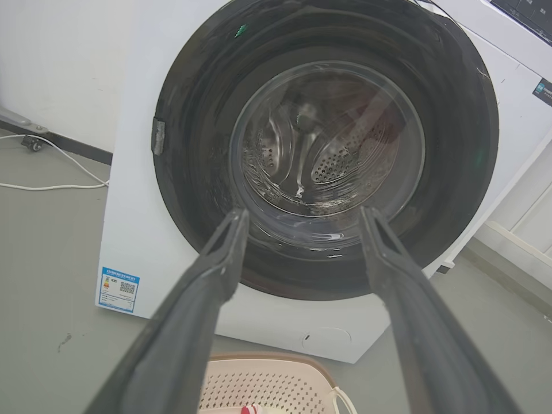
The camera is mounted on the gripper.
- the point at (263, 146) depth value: 47 centimeters
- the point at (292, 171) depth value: 50 centimeters
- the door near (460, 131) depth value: 37 centimeters
